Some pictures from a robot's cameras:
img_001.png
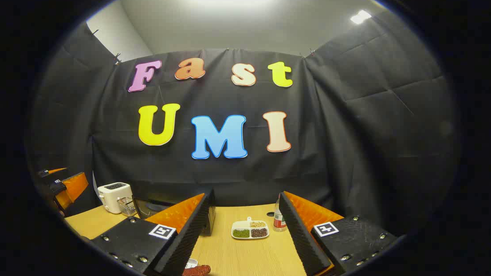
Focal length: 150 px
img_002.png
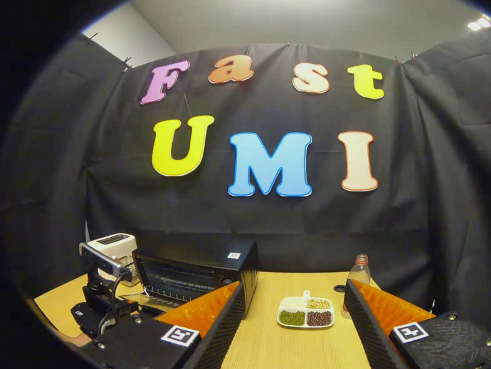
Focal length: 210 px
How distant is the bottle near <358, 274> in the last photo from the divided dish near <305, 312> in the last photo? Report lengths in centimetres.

18.2 cm

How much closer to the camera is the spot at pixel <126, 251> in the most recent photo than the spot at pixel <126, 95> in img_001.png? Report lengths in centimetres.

11.2 cm

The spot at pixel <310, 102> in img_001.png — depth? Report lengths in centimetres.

95.0 cm

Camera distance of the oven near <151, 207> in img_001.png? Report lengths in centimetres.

40.4 cm

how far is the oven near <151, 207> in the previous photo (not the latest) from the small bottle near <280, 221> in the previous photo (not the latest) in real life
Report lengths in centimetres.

50.3 cm

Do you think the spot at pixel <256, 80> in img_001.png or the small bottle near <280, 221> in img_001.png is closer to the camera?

the small bottle near <280, 221> in img_001.png

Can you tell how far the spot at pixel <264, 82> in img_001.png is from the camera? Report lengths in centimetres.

95.6 cm

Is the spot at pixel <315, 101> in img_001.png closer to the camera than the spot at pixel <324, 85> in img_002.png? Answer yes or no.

no

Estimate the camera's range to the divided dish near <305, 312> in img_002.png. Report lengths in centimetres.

39.9 cm

